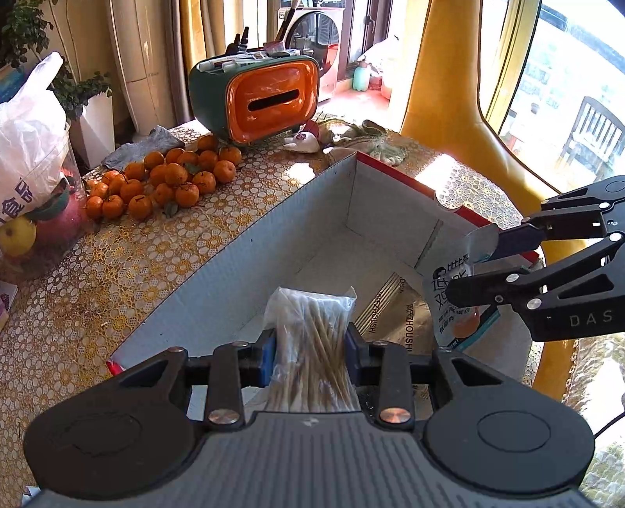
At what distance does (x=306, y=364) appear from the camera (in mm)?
121

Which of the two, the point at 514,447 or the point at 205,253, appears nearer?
the point at 514,447

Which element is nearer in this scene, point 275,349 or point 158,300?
point 275,349

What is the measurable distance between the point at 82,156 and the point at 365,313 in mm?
1650

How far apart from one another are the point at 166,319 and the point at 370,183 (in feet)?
0.73

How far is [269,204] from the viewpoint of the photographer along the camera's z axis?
14.93 inches

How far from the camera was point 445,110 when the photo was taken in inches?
21.73

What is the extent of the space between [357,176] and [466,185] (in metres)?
0.27

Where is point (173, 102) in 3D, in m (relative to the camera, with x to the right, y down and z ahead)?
(-0.710, -0.822, 1.243)

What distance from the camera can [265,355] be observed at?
10.4cm

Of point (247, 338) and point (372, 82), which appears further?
point (372, 82)

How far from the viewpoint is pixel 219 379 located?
0.07 meters

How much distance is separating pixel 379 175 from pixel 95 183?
0.43m

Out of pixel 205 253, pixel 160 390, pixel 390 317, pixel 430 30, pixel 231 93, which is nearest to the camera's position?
pixel 160 390

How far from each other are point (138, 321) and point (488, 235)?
32.4cm

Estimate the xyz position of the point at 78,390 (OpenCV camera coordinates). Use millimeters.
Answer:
(-239, 135, 209)

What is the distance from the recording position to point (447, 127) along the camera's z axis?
572 millimetres

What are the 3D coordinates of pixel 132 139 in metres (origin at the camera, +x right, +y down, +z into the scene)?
(-1.016, -0.689, 1.349)

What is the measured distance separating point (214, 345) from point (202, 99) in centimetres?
37.9

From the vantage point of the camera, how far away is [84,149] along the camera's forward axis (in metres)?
1.09

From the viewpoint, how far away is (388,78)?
6.431ft

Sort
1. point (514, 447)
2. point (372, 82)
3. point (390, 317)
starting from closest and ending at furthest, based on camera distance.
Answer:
point (514, 447) → point (390, 317) → point (372, 82)

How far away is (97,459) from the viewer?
1.42 inches
